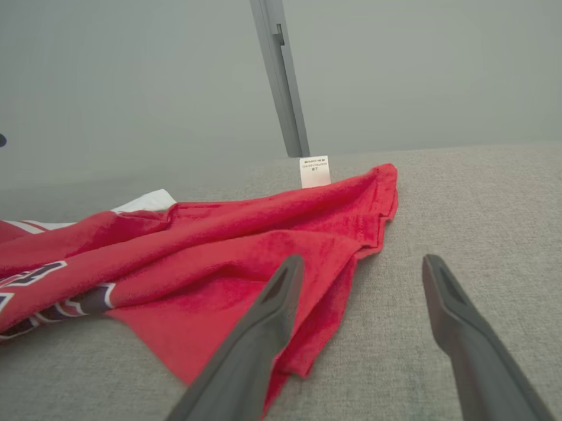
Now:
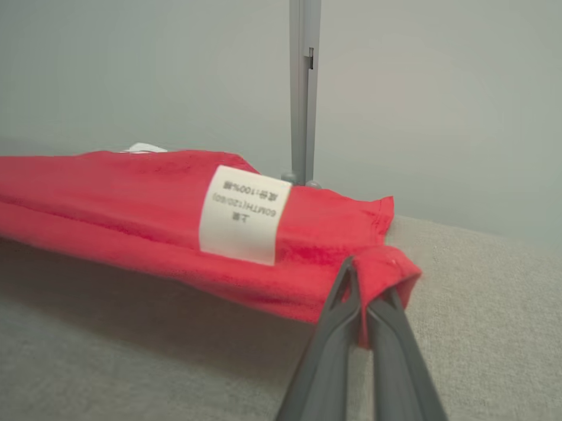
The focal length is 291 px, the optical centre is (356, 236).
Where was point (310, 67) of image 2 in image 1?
[281, 43]
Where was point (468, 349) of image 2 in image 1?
[529, 212]
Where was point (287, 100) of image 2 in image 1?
[266, 84]
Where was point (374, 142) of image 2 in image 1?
[360, 102]
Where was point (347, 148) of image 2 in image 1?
[336, 115]
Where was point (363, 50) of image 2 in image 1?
[329, 12]
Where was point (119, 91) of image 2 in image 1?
[97, 123]
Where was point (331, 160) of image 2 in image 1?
[324, 132]
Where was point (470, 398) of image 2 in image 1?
[548, 240]
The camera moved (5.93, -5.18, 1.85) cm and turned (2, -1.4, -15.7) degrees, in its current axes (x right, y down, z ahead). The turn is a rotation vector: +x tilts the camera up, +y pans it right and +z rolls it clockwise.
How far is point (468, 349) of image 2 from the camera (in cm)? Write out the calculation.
Same point in image 1: (529, 212)
Lens distortion: small
With the camera's turn undone = (529, 212) rotated by (-2, 1.4, 15.7) degrees = (537, 271)
Disparity in y = 271 - 349 = -78 px
Pixels from centre = 271 - 236 = 35 px
Depth = (focal length × move down - pixels from centre × move ahead) / disparity = (291 × (-5.18) - 35 × 1.85) / (-78) = (-1507.38 - 64.75) / (-78) = -1572.13 / (-78) = 20.2 cm
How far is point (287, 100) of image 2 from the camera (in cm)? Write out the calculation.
Same point in image 1: (266, 84)
Lens distortion: small
With the camera's turn undone = (266, 84) rotated by (-2, 1.4, 15.7) degrees = (317, 80)
Disparity in x = 317 - 287 = 30 px
Pixels from centre = 317 - 356 = -39 px
Depth = (focal length × move right - pixels from centre × move ahead) / disparity = (291 × 5.93 - (-39) × 1.85) / 30 = (1725.63 - (-72.15)) / 30 = 1797.78 / 30 = 59.9 cm
